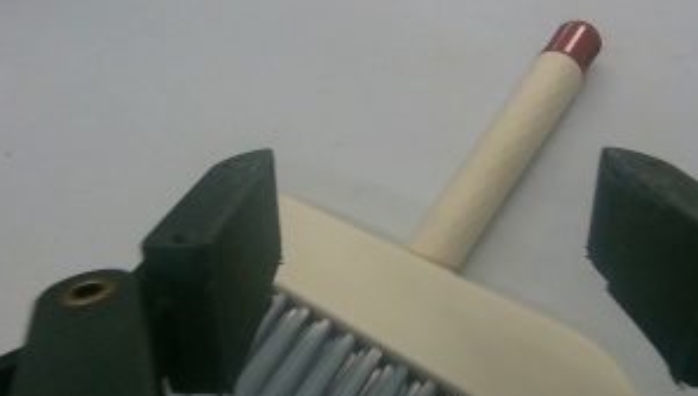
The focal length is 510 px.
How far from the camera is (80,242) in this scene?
9.19 inches

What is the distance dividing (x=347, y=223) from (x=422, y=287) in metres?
0.040

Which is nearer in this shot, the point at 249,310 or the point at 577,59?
the point at 249,310

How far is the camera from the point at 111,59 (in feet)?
1.068

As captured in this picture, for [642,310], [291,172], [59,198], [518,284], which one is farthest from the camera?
[59,198]

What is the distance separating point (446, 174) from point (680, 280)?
140mm

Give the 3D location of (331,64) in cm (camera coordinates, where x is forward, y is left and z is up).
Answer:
(27.6, 0.9, 7.2)

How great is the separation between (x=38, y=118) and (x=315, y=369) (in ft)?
0.758

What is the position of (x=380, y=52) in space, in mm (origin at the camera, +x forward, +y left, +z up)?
(273, -18, 79)

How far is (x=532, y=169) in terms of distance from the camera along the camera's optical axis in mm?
202

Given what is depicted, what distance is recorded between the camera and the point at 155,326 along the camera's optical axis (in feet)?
0.238

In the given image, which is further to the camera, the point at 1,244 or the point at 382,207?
the point at 1,244

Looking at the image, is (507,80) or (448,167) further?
(507,80)

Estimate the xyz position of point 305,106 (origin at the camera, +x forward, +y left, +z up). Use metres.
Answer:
(0.259, 0.021, 0.046)

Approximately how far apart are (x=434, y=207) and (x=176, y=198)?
117 millimetres

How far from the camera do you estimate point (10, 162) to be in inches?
11.06

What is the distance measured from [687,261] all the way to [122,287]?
8.0cm

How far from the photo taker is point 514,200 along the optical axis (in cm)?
19.5

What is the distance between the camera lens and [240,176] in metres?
0.091

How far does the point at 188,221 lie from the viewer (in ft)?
0.255

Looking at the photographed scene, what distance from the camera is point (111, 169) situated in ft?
0.852

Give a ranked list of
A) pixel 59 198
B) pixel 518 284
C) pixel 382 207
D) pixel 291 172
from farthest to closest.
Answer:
pixel 59 198 > pixel 291 172 > pixel 382 207 > pixel 518 284
